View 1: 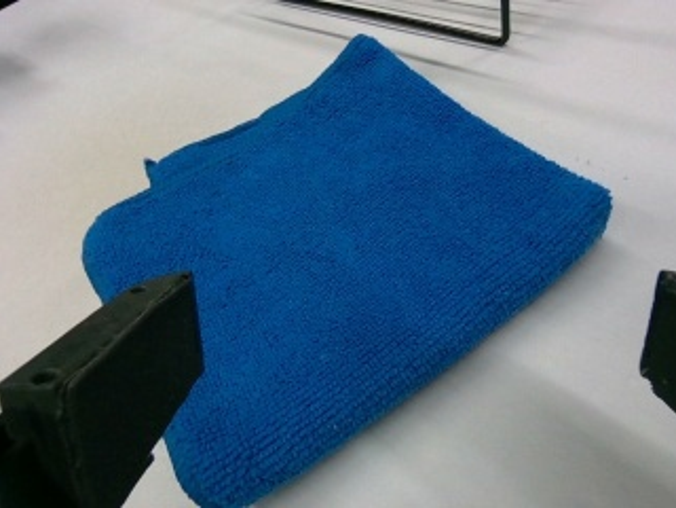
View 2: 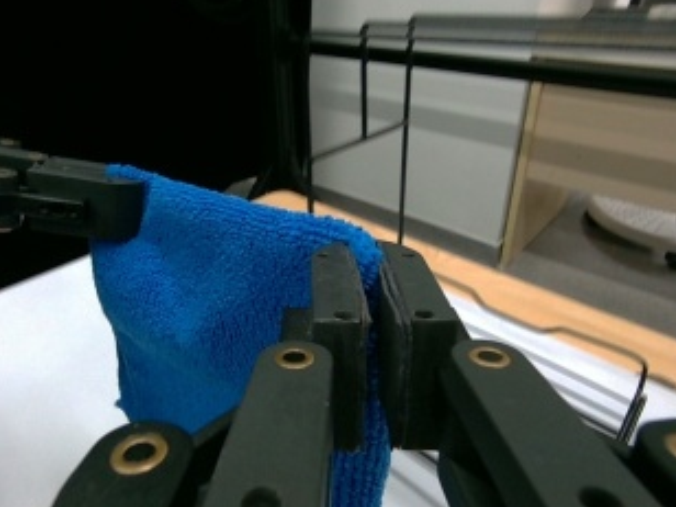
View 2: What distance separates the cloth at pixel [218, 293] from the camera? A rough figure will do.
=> 6 inches.
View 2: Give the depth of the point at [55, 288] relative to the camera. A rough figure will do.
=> Around 20 inches.
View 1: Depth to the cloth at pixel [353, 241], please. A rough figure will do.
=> It's about 7 inches away.
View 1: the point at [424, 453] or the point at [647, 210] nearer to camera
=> The point at [424, 453], by the look of it.
